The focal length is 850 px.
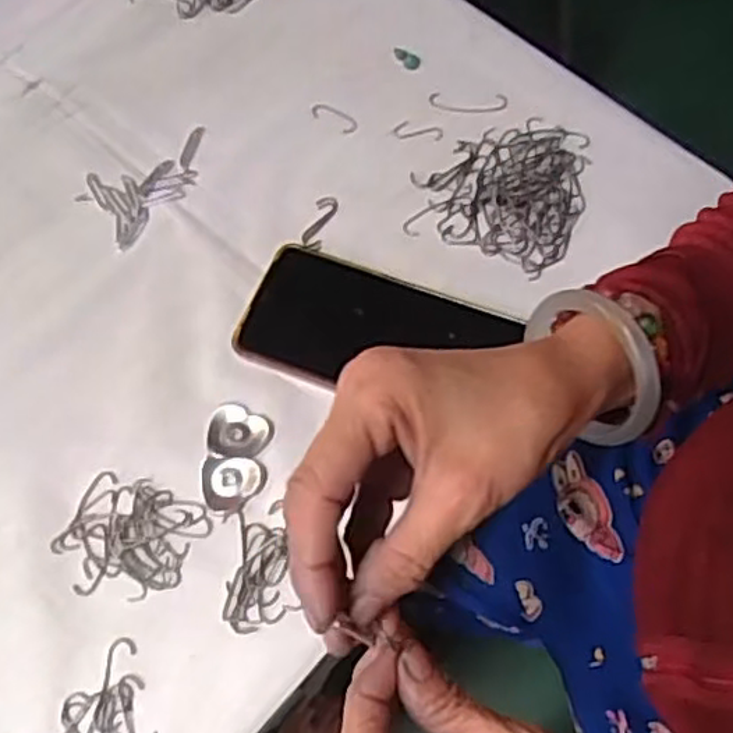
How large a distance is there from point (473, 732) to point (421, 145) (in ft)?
1.27

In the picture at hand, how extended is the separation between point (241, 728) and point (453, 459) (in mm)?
248

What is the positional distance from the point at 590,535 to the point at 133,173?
1.221 ft

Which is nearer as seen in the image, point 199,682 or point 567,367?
point 567,367

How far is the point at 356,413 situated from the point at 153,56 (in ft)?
1.45

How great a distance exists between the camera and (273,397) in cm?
50.3

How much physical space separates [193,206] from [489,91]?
0.21 meters

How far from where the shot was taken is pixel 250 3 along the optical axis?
2.024 feet

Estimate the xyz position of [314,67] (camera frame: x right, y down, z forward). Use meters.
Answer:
(-0.034, -0.203, 0.594)

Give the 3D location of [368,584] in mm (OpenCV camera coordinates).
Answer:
(1, 70, 269)

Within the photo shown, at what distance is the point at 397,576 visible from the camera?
10.47 inches

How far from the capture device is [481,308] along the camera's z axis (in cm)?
50.2

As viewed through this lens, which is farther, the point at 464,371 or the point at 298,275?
the point at 298,275

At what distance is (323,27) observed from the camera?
0.61 m

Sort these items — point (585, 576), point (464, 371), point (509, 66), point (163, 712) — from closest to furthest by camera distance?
point (464, 371) < point (163, 712) < point (585, 576) < point (509, 66)

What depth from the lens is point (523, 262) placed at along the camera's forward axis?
0.52 metres

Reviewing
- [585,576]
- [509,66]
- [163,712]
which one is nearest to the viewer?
[163,712]

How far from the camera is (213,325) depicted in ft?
1.73

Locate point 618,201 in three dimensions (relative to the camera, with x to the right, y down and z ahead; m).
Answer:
(0.160, -0.104, 0.527)

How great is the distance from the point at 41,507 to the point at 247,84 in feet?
1.01

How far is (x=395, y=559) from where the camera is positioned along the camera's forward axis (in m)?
0.27

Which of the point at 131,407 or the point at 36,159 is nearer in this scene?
the point at 131,407

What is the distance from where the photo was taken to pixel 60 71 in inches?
24.07
